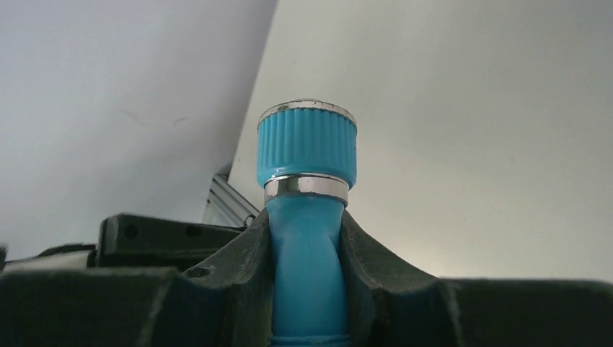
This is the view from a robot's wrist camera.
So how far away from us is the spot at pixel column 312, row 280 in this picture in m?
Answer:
0.090 m
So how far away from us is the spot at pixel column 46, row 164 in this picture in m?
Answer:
0.564 m
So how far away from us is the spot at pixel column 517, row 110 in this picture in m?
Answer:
0.334 m
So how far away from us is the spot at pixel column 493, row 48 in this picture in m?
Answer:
0.354 m
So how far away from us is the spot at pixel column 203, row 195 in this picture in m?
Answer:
0.802 m
